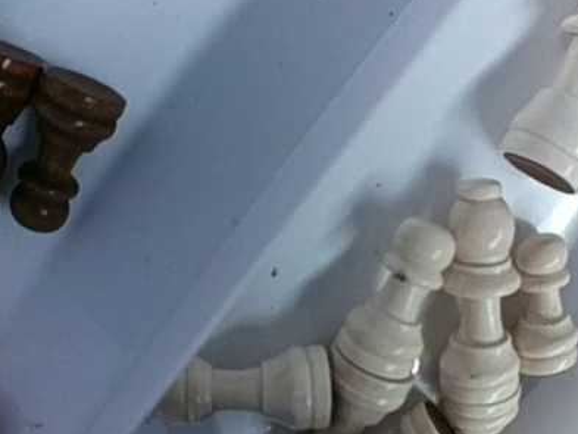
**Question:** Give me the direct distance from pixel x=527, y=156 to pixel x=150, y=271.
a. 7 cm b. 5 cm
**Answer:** a.

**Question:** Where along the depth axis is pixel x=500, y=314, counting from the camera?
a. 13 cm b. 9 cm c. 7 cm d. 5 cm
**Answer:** b.

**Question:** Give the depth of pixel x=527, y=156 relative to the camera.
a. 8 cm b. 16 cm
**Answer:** a.

